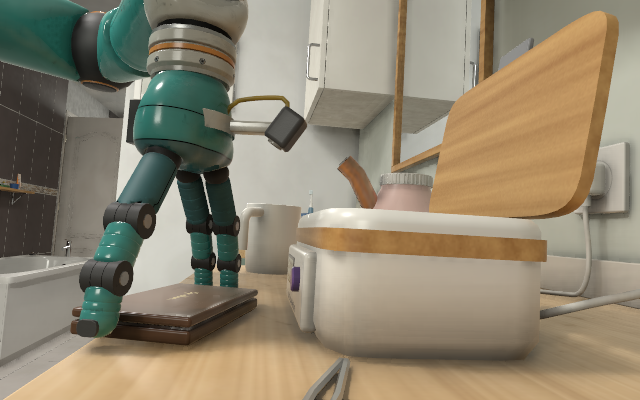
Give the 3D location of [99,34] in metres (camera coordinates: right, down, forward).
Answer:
(-0.238, -0.179, 0.472)

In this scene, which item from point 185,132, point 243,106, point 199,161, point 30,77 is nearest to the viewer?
point 185,132

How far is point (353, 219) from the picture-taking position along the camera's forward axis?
0.23 metres

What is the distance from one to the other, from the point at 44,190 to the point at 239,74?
3.46m

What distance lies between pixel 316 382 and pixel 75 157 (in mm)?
5360

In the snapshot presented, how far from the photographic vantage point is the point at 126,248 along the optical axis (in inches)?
8.92

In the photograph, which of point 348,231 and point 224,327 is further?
point 224,327

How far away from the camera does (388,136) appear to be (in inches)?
61.15

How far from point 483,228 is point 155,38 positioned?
23.7cm

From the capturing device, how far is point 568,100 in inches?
10.69

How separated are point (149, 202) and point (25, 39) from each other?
1.143 feet

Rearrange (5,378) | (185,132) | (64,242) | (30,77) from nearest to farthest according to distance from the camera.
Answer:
(185,132), (5,378), (30,77), (64,242)

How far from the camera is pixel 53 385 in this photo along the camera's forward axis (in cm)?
16.7

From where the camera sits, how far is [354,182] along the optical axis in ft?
2.06

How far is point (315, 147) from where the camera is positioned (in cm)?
200.6

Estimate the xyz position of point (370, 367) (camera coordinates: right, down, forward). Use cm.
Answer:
(2.5, 8.2, 21.3)

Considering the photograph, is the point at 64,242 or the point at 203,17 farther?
the point at 64,242

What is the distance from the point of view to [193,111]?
27.2cm

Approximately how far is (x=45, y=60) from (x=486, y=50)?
2.437ft

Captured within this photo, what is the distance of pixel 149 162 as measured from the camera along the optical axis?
10.12 inches

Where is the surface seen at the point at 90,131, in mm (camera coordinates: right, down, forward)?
(-2520, -752, 4796)

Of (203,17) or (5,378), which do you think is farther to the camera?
(5,378)

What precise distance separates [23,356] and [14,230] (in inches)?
59.75
